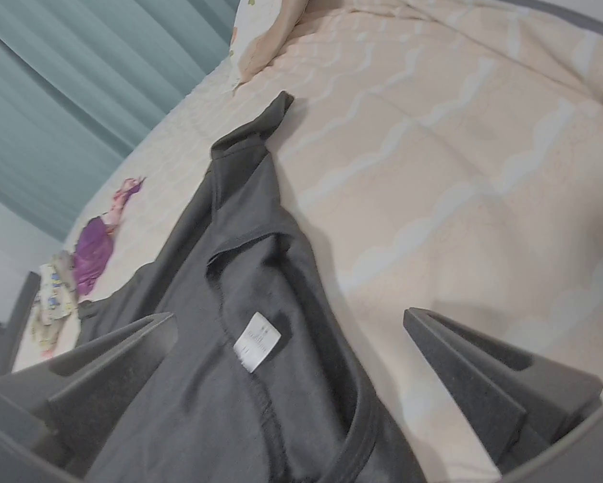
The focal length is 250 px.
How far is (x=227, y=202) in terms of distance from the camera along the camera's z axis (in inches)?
9.80

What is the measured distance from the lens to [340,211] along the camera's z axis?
0.18m

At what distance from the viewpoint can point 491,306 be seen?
9.8cm

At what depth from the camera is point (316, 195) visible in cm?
19.9

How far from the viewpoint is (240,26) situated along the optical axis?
40.8 cm

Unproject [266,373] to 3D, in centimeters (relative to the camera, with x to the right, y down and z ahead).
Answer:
(-1.9, 7.9, 14.3)

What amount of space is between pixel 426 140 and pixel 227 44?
1.50m

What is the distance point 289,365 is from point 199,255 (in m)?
0.15

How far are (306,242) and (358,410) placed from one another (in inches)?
4.17

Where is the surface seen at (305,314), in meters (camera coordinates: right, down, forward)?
(0.003, 0.044, 0.149)

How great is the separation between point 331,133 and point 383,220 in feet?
0.38

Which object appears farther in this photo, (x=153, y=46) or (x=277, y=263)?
(x=153, y=46)

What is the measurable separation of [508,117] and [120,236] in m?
0.65

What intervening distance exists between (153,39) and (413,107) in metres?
1.58

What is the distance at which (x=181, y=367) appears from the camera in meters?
0.18

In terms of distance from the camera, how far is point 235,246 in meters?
0.20

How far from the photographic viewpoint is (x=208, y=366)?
0.555ft

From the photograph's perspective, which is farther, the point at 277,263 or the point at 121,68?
the point at 121,68

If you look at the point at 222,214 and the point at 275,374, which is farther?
the point at 222,214

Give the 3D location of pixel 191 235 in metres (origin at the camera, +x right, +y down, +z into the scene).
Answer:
(-0.119, -0.004, 0.256)

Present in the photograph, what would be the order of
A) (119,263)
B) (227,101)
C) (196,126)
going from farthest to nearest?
(196,126)
(227,101)
(119,263)

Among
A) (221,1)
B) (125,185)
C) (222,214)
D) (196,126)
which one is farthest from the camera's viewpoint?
(221,1)

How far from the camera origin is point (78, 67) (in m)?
0.92
